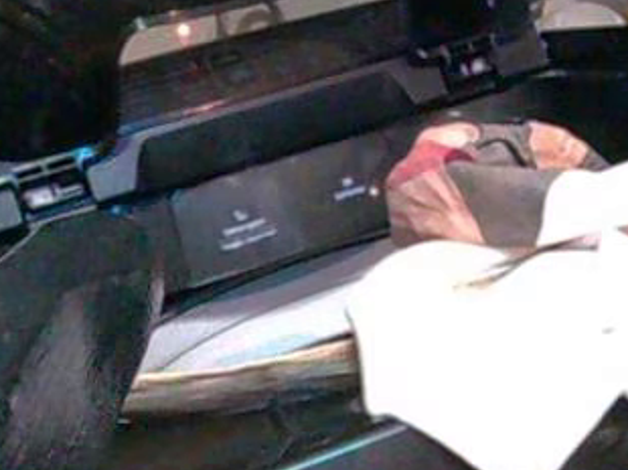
The camera sees point 337,191 at a depth of six hundred ninety-nine millimetres.
The distance between the lens and point 294,144 is six hundred seventy-nine millimetres.
The camera's distance to point 118,106 comes out to six hundred eleven millimetres.
Between point 422,211 and point 262,450, the nearer to the camera turns out to be point 262,450.
The distance from the camera to point 310,98 is six hundred sixty-eight millimetres.
The vector from point 337,191 to point 310,98 has a length of eighty-four millimetres.
The camera is separated from point 260,124 by six hundred sixty-three millimetres.
